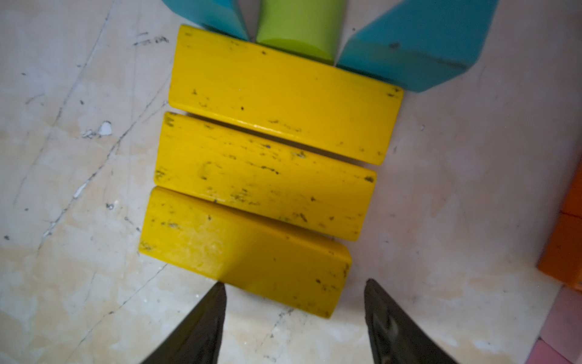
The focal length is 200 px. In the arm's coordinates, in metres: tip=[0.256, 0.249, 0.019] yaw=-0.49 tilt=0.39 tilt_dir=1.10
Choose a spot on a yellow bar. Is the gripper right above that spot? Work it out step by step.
Yellow bar: pixel (243, 84)
Where the gripper would land: (293, 296)
Error right in the image ≈ -0.020 m
Error up in the image ≈ 0.086 m
Image right, in the arm's axes = (cos(yaw), sin(yaw)) = (cos(-0.49), sin(-0.49)) = (0.882, -0.471)
Image up, in the arm's axes = (-sin(yaw), cos(yaw)) = (0.471, 0.882)
Move = error right * image right + error up * image up = -0.020 * (0.882, -0.471) + 0.086 * (0.471, 0.882) = (0.023, 0.085) m
Goal = tip + move = (0.256, 0.249) + (0.023, 0.085) = (0.279, 0.334) m
Length of the move = sqrt(0.023^2 + 0.085^2) = 0.088 m
Lined up (within 0.02 m)? 0.088 >= 0.02, so no
